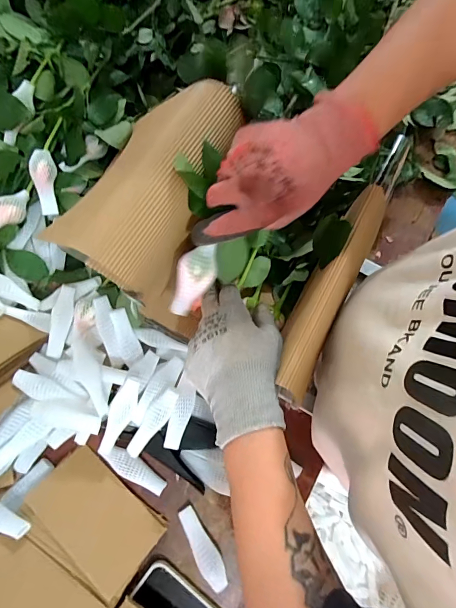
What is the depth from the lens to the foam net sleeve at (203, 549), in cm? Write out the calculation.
Edge pixels: (183, 508), (224, 590)
Actual span parallel to the image plane ≈ 10.2 cm
Apparent span = sqrt((224 - 183)^2 + (590 - 508)^2) = 92 px
Focal length ≈ 350 px
Depth = focal length * actual span / apparent span = 350 * 10.2 / 92 = 38.8 cm
